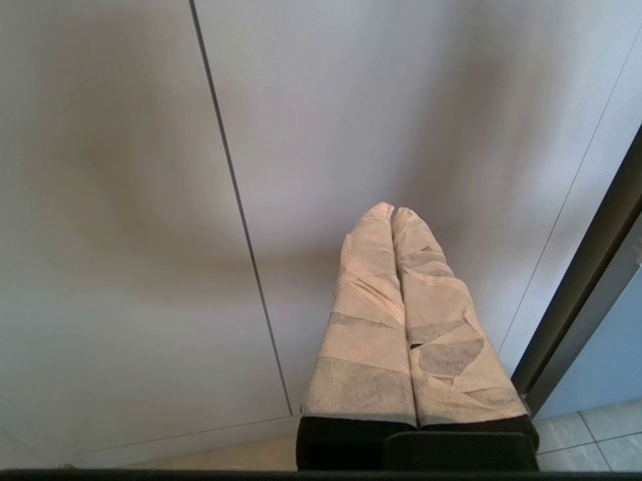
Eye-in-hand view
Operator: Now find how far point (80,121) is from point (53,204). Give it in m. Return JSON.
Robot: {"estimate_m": 0.10}
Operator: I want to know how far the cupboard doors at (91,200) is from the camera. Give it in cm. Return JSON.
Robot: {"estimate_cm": 46}
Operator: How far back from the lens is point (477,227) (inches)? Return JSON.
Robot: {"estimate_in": 23}
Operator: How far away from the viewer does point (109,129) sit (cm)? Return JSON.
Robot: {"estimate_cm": 41}
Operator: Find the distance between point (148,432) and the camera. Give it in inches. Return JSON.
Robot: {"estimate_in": 33}
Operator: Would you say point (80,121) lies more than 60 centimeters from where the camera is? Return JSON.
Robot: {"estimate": false}
